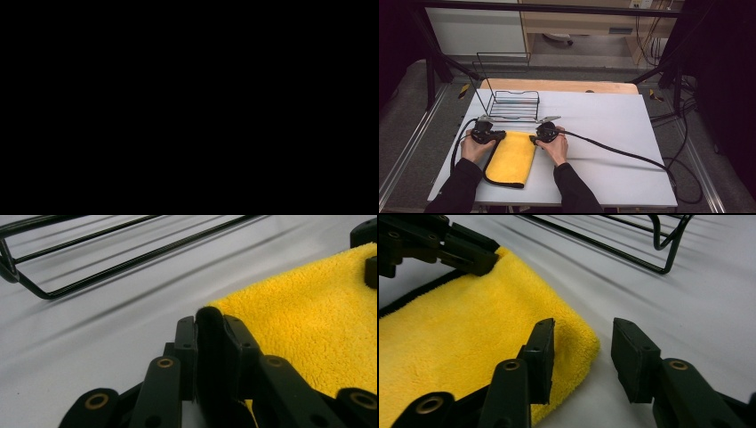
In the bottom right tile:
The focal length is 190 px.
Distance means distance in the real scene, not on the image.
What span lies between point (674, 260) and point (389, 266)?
0.211 meters

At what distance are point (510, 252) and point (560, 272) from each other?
0.050m

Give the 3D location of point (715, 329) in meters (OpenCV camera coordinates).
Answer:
(0.088, 0.005, 0.114)

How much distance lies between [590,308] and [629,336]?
0.206ft

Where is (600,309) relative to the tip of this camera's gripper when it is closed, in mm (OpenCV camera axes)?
(15, -15, 26)

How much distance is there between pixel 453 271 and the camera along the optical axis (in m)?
0.190

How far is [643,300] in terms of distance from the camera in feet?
0.441

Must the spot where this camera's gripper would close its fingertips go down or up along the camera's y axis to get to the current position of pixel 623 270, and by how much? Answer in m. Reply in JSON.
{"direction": "up", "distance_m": 0.047}

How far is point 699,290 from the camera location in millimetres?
129

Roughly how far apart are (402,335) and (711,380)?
0.217m

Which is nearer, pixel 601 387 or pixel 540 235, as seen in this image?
pixel 601 387

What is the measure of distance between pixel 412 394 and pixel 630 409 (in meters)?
0.121

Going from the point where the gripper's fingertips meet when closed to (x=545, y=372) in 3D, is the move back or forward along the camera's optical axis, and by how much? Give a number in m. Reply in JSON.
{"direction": "back", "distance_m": 0.040}

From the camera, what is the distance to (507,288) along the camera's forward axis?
15.8 centimetres

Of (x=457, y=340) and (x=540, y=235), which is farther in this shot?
(x=540, y=235)

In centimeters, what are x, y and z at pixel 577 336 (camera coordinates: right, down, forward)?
(0.5, 0.7, 9.8)

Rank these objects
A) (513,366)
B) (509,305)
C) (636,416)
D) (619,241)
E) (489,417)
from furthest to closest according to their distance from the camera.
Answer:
(619,241)
(509,305)
(636,416)
(513,366)
(489,417)

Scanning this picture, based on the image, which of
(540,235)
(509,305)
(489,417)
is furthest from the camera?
(540,235)

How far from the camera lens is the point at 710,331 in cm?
11.4

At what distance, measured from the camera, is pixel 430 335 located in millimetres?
148

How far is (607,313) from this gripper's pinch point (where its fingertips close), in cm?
3.3

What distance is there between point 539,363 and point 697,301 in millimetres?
113

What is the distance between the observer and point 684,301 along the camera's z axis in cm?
12.7

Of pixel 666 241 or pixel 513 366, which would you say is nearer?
pixel 513 366

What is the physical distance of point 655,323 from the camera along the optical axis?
4.89 inches

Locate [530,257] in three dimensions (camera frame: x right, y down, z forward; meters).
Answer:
(-0.035, -0.062, 0.186)

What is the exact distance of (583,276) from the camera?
158 millimetres
